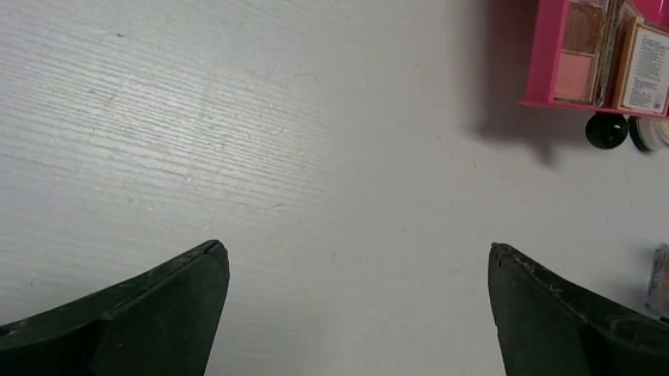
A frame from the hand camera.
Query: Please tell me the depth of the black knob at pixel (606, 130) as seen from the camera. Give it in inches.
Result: It's roughly 14.1in from the lens.
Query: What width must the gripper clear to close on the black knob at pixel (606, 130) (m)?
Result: 0.030m or so.
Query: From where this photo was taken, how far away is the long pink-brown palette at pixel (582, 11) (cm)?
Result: That's 31.9cm.
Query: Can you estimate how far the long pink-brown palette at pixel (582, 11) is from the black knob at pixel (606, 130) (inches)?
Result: Estimated: 3.6in.
